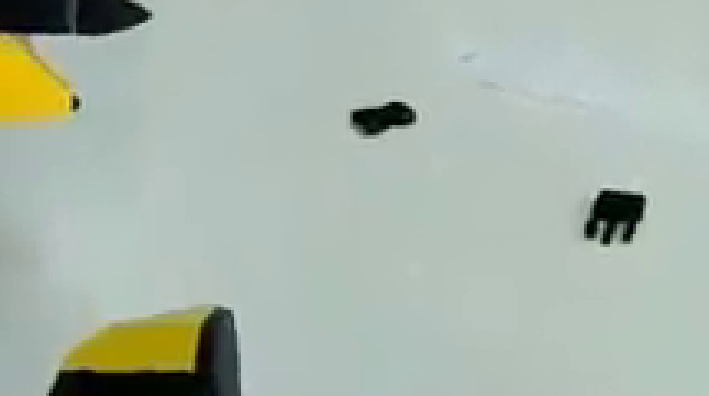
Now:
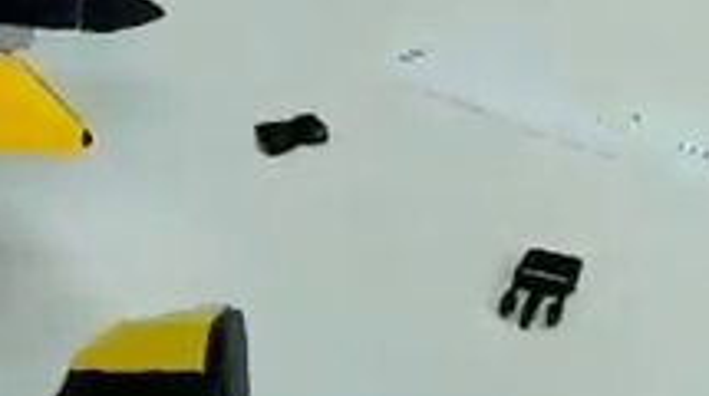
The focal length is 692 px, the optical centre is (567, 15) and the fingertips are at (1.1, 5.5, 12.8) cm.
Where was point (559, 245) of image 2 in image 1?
[626, 186]
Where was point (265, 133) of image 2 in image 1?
[360, 117]
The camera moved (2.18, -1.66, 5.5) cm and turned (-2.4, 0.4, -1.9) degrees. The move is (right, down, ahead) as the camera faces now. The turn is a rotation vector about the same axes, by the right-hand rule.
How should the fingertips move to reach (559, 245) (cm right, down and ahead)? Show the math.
In image 1: (626, 186)
Lens distortion: small
Corrected for the turn = (626, 186) rotated by (2.4, -0.4, 1.9) degrees = (615, 157)
Shift in y = 157 − 245 = -88 px
Pixels from centre = 157 − 15 = 142 px
Depth = (focal length × move down − pixels from centre × move ahead) ÷ shift = (692 × (-1.66) − 142 × 5.5) ÷ (-88) = (-1148.72 − 781) ÷ (-88) = -1929.72 ÷ (-88) = 21.9 cm
Right of the camera ≈ -0.3 cm
Down from the camera ≈ 7.6 cm
From the fingertips = (right, down, depth) − fingertips = (-0.3, 7.6, 21.9) − (1.1, 5.5, 12.8) = (-1.4, 2.1, 9.1) cm
Between the fingers? no
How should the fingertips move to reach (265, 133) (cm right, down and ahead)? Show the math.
In image 1: (360, 117)
Lens distortion: too large to triangulate
Depth by eye ≈ 27.1 cm
Right of the camera ≈ -12.8 cm
Down from the camera ≈ 5.0 cm
From the fingertips = (right, down, depth) − fingertips = (-12.8, 5.0, 27.1) − (1.1, 5.5, 12.8) = (-13.9, -0.5, 14.3) cm
Between the fingers? no
